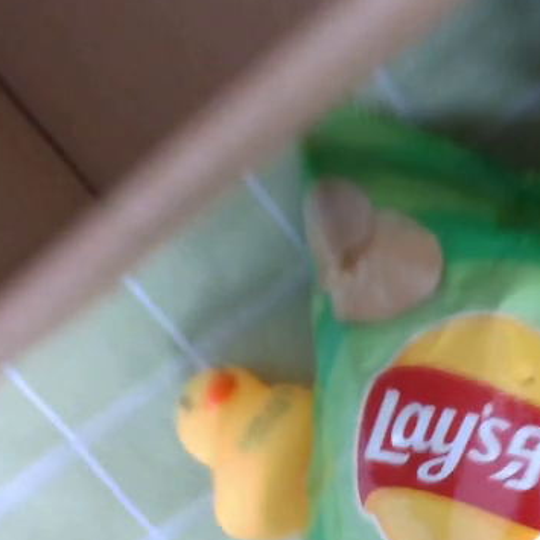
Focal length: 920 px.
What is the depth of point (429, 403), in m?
0.209
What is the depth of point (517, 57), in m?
0.264
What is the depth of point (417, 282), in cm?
22.3
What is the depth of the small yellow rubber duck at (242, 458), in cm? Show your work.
Actual size ≈ 4.7 cm
Edges: (238, 537), (247, 370)
Size in the image = √((247 − 238)² + (537 − 370)²) = 167 px
Depth = focal length × actual size ÷ size in the image = 920 × 4.7 ÷ 167 = 25.9 cm
